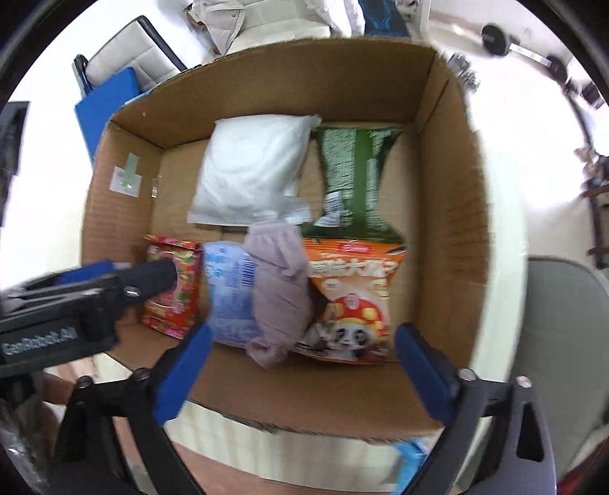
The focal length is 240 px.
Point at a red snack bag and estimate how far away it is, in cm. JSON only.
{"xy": [172, 312], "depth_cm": 22.0}
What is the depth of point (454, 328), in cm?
12.5
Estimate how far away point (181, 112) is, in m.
0.192
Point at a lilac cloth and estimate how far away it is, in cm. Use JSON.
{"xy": [282, 305], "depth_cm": 18.3}
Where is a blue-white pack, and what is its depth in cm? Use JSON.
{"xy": [229, 267], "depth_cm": 20.2}
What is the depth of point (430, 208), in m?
0.177
